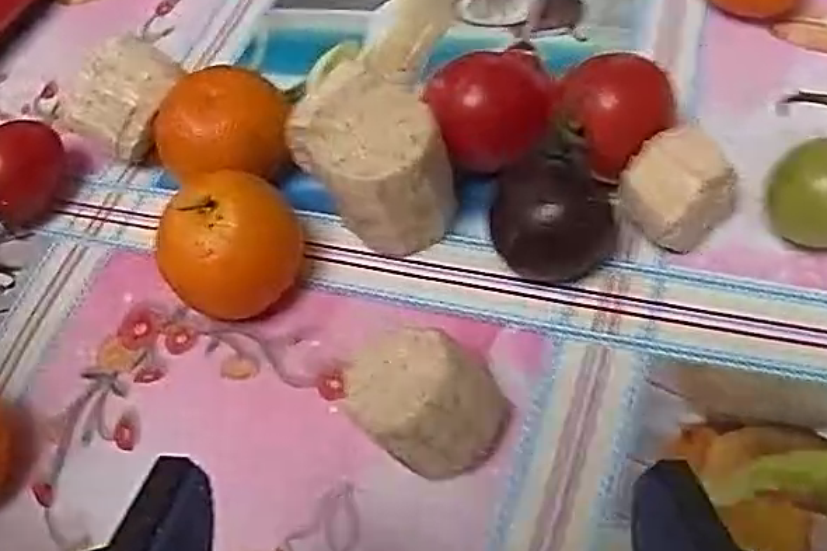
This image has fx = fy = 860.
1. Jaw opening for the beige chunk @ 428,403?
3.5cm
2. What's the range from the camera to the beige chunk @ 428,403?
15.9cm
